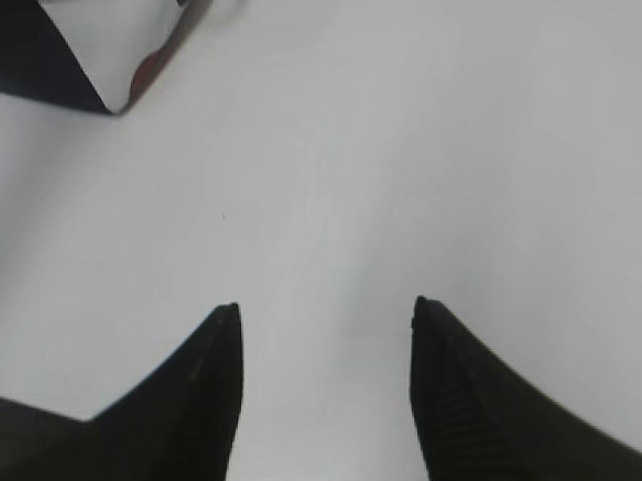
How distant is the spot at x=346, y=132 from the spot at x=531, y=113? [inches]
~5.5 in
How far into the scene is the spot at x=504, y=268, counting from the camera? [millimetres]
~360 mm
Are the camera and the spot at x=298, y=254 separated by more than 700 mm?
No
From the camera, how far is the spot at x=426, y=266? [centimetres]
~36.3 cm
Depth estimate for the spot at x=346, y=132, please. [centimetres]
~40.2 cm
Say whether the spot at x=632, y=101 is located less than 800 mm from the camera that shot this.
Yes
